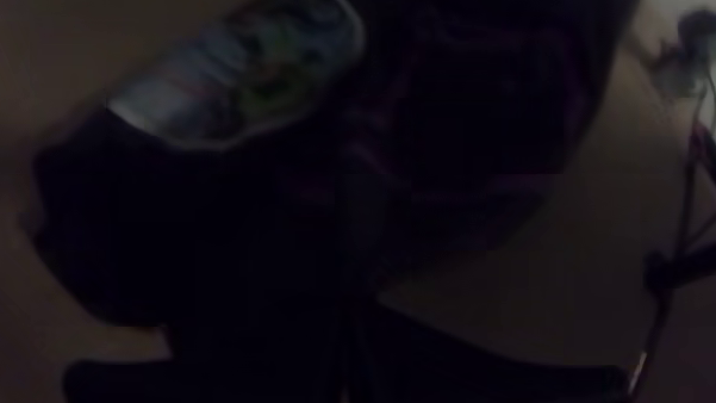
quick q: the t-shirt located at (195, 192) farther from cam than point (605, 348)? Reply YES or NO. NO
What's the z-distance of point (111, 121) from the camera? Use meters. Roughly 0.233m.
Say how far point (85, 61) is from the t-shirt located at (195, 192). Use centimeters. 17.5cm or so.
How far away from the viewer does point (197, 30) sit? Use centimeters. 31.6cm from the camera.
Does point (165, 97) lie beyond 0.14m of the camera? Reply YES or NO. YES
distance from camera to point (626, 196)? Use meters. The camera is 0.368m from point (626, 196).
